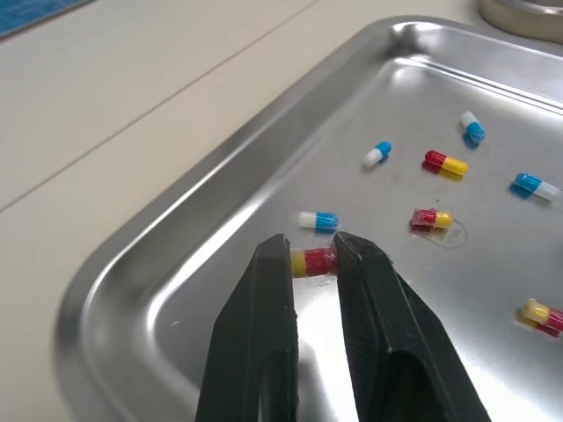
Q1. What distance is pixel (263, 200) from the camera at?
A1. approx. 180 millimetres

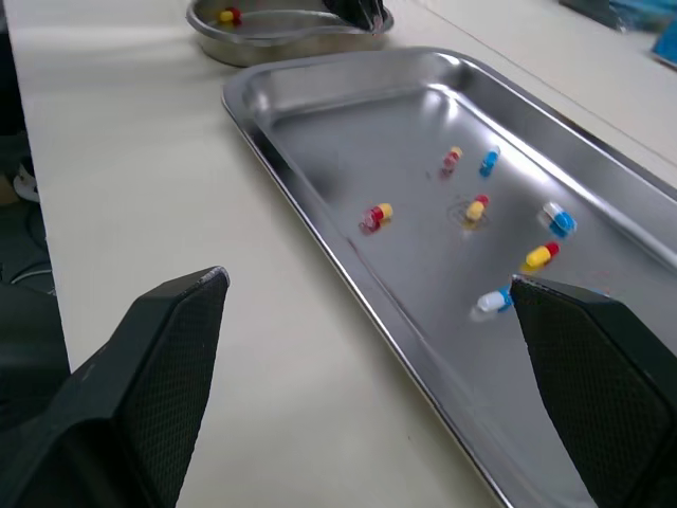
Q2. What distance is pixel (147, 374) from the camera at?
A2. approx. 60 millimetres

